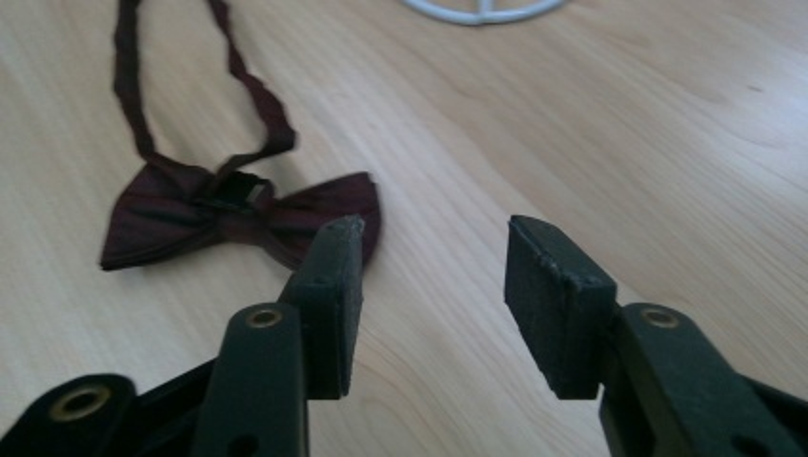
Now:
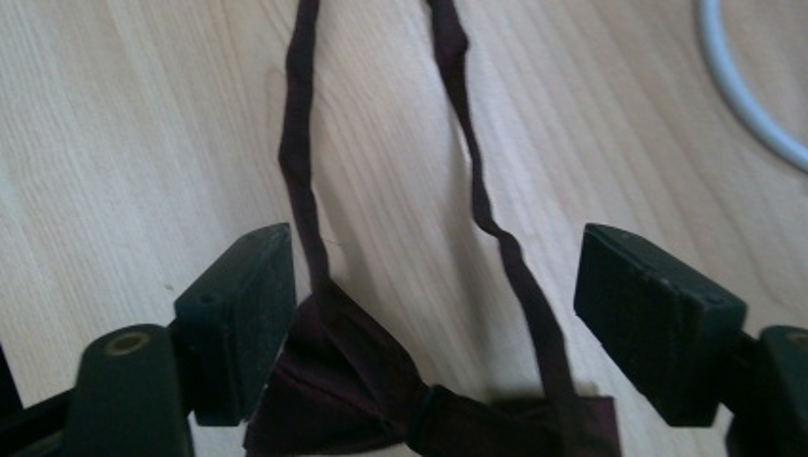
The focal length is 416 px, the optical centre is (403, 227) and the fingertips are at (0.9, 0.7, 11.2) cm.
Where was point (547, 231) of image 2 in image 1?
[307, 96]
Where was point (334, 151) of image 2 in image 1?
[159, 91]
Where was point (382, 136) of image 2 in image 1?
[190, 74]
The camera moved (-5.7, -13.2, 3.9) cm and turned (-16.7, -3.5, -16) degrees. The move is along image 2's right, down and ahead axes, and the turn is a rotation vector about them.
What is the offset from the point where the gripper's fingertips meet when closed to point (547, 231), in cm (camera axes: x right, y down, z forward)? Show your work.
Match in image 1: (307, 96)
Lens distortion: small
Without the rotation = (307, 96) rotated by (16.7, 3.5, 16) degrees = (384, -74)
Disparity in y = -74 - 231 = -305 px
Pixels from centre = -74 - 227 = -301 px
Depth = (focal length * move down - pixels from centre * move ahead) / disparity = (416 * (-13.2) - (-301) * 3.9) / (-305) = (-5491.2 - (-1173.9)) / (-305) = -4317.3 / (-305) = 14.2 cm
Right of the camera = (x - centre x) * depth / focal length = (547 - 403) * 14.2 / 416 = 4.9 cm
Down from the camera = (y - centre y) * depth / focal length = (231 - 227) * 14.2 / 416 = 0.1 cm
From the fingertips = (right, down, depth) - fingertips = (4.9, 0.1, 14.2) - (0.9, 0.7, 11.2) = (4.0, -0.6, 3.0) cm
Would closing now pinch that exact spot? no
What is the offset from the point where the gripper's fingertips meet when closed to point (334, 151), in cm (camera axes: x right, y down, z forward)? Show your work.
Match in image 1: (159, 91)
Lens distortion: small
Without the rotation = (159, 91) rotated by (16.7, 3.5, 16) degrees = (223, -126)
Disparity in y = -126 - 151 = -277 px
Pixels from centre = -126 - 227 = -353 px
Depth = (focal length * move down - pixels from centre * move ahead) / disparity = (416 * (-13.2) - (-353) * 3.9) / (-277) = (-5491.2 - (-1376.7)) / (-277) = -4114.5 / (-277) = 14.9 cm
Right of the camera = (x - centre x) * depth / focal length = (334 - 403) * 14.9 / 416 = -2.5 cm
Down from the camera = (y - centre y) * depth / focal length = (151 - 227) * 14.9 / 416 = -2.7 cm
From the fingertips = (right, down, depth) - fingertips = (-2.5, -2.7, 14.9) - (0.9, 0.7, 11.2) = (-3.4, -3.4, 3.7) cm
Would closing now pinch that exact spot? no
